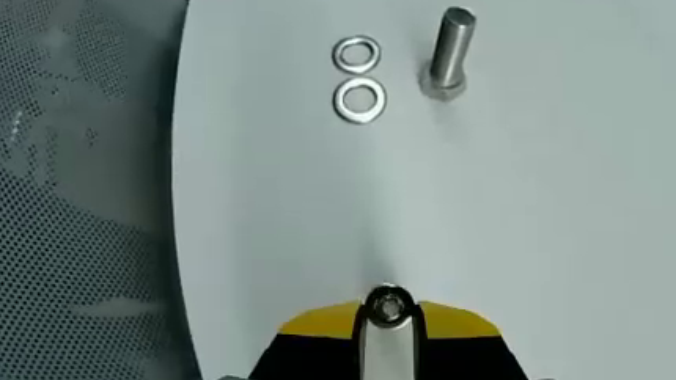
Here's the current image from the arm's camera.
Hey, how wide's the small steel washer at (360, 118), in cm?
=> 3.5 centimeters
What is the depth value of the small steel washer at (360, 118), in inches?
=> 8.5 inches
